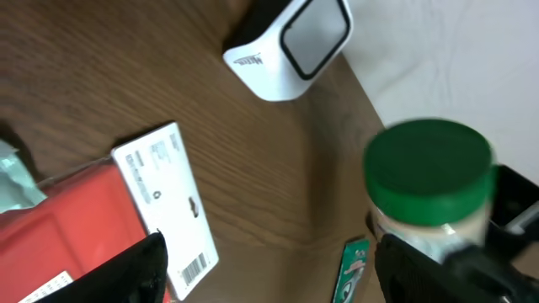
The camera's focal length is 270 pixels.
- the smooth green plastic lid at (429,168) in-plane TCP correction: right 8.5 cm; up 0.0 cm
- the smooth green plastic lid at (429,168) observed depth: 14.5 cm
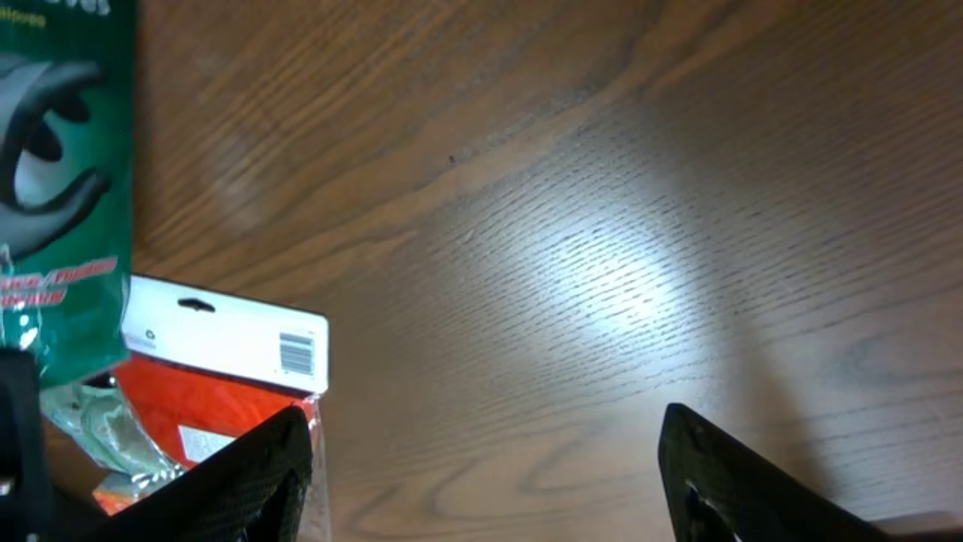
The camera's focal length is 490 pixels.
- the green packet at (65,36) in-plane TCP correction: left 19.5 cm; up 7.6 cm
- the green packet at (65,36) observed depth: 22.8 cm
